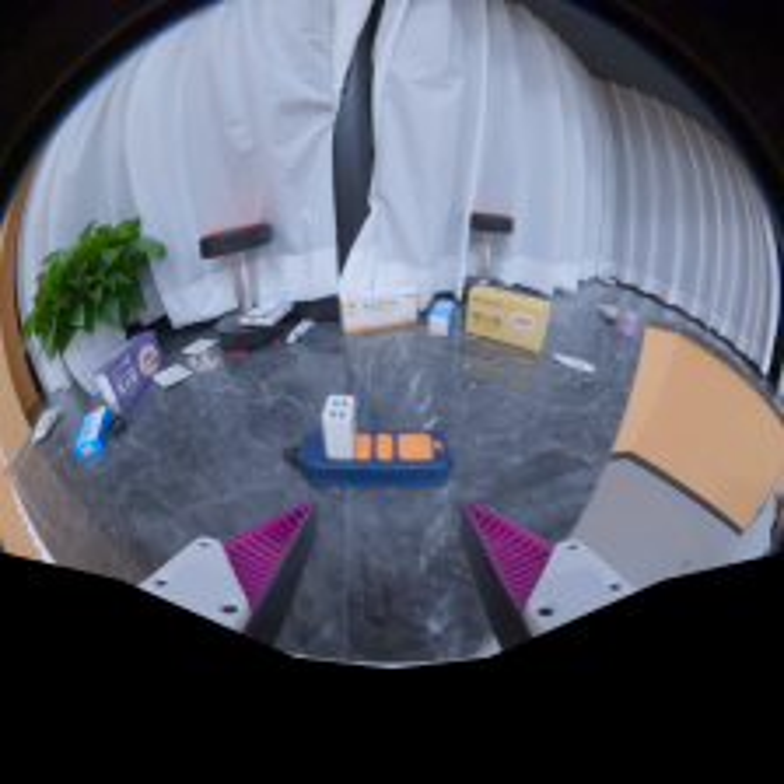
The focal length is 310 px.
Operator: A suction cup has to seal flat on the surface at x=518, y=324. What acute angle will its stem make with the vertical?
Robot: 88°
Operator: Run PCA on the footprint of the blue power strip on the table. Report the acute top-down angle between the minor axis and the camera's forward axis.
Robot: 1°
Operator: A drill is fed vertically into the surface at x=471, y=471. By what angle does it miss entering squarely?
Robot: 0°
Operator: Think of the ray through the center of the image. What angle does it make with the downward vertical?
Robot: 55°
